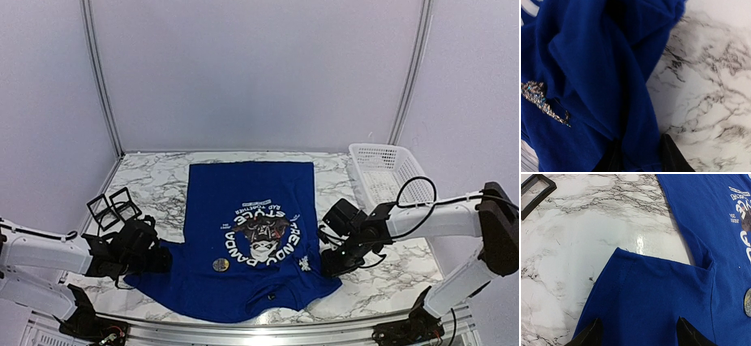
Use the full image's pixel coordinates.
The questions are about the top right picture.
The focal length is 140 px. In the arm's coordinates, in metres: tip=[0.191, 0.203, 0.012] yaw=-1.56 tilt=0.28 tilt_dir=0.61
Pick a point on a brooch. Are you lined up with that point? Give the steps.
Brooch: at (540, 101)
Where the gripper would land: (640, 143)
Gap right in the image ≈ -0.082 m
Gap up in the image ≈ 0.026 m
Image right, in the arm's axes = (cos(yaw), sin(yaw)) = (cos(-1.56), sin(-1.56)) = (0.011, -1.000)
Image up, in the arm's axes = (-sin(yaw), cos(yaw)) = (1.000, 0.011)
Move = gap right × image right + gap up × image up = -0.082 × (0.011, -1.000) + 0.026 × (1.000, 0.011) = (0.025, 0.082) m
New position = tip + move = (0.191, 0.203) + (0.025, 0.082) = (0.216, 0.285) m
Distance to move = √(0.025² + 0.082²) = 0.086 m
Lined up (within 0.02 m)? 0.086 ≥ 0.02, so no
